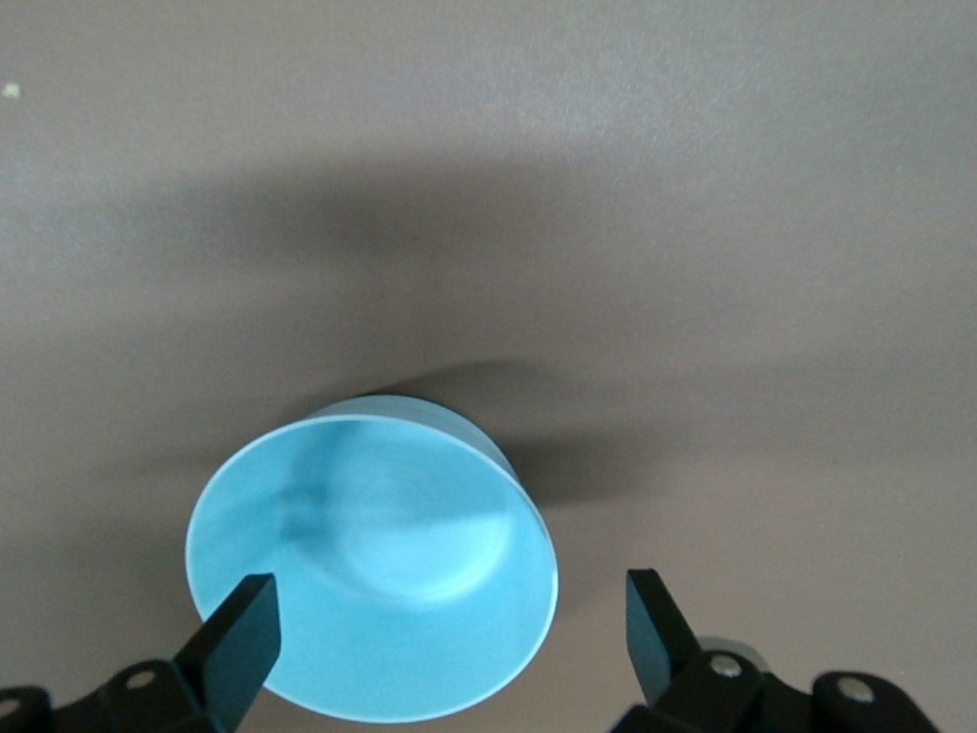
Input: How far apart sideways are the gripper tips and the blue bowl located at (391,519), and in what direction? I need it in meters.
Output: 0.029 m left
